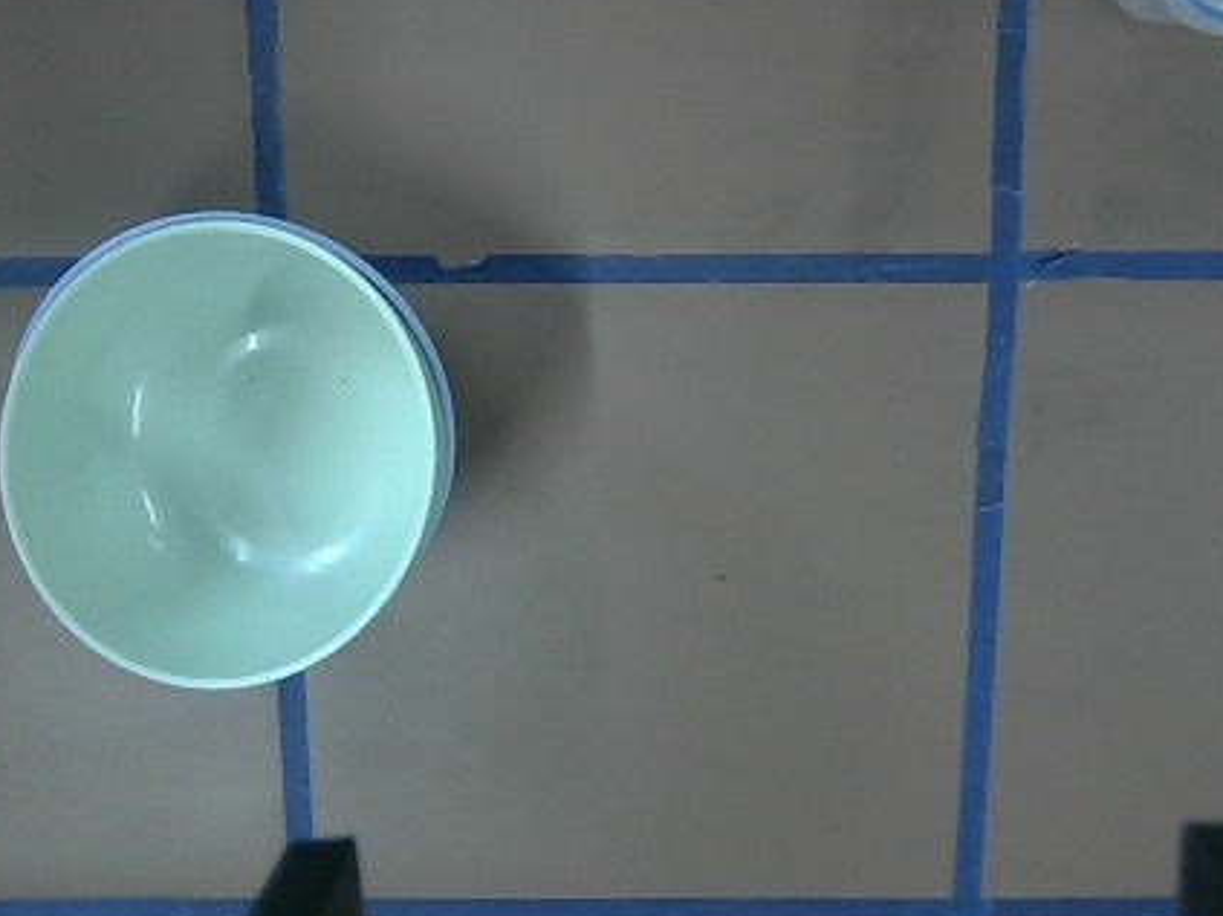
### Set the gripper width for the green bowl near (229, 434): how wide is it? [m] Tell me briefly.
The estimated width of the green bowl near (229, 434) is 0.13 metres.

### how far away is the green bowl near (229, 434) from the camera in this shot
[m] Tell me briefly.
The depth of the green bowl near (229, 434) is 0.45 metres.

